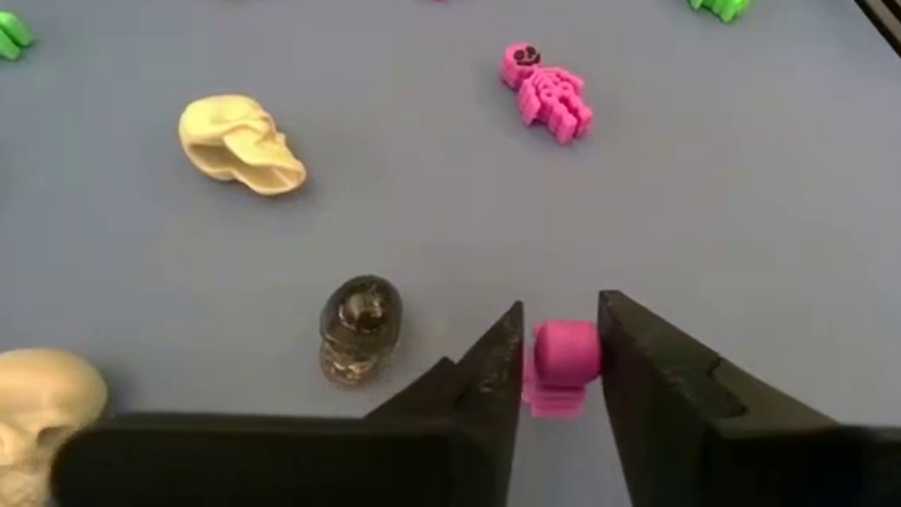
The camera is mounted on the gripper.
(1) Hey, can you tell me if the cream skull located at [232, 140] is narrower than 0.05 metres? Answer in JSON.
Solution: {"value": true}
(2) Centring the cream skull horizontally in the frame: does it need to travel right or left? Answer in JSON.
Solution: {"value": "right"}
